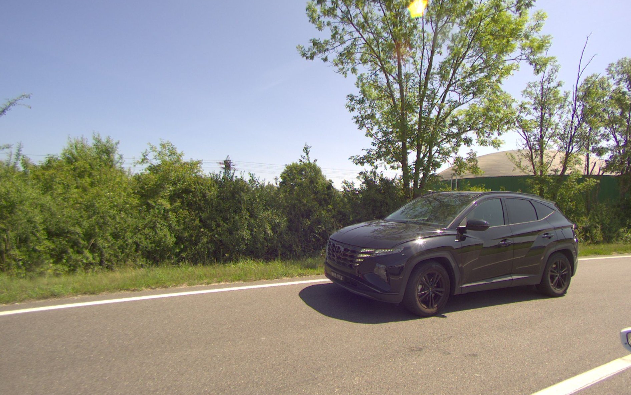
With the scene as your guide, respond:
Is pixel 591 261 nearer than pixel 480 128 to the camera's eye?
Yes

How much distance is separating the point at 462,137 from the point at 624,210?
11.1m

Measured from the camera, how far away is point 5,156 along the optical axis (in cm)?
649

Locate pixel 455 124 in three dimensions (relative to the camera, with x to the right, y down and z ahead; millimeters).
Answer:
(4650, -2315, 10899)

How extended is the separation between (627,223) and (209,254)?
17.5 meters

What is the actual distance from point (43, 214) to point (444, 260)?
24.5 feet

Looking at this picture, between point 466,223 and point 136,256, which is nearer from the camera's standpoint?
point 466,223

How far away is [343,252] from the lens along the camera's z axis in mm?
4577

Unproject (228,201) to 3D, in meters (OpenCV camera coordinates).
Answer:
(-2.20, 0.10, 8.34)

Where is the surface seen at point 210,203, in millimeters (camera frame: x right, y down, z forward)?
(-2600, 141, 8140)

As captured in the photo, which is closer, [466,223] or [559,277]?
[466,223]

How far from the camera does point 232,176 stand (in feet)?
30.9

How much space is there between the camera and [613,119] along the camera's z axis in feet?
59.1

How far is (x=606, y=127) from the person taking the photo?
1687 cm

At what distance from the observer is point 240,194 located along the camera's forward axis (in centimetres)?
843

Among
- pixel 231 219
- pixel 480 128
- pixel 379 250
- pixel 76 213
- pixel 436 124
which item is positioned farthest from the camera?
pixel 480 128

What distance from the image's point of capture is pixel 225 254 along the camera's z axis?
7537mm

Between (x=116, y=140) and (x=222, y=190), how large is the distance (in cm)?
653

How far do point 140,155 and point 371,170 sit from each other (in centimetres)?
660

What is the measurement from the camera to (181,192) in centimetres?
808

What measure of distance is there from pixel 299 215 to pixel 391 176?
11.3 ft

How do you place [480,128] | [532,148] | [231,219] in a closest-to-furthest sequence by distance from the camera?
[231,219]
[480,128]
[532,148]

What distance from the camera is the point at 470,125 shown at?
11.4 m
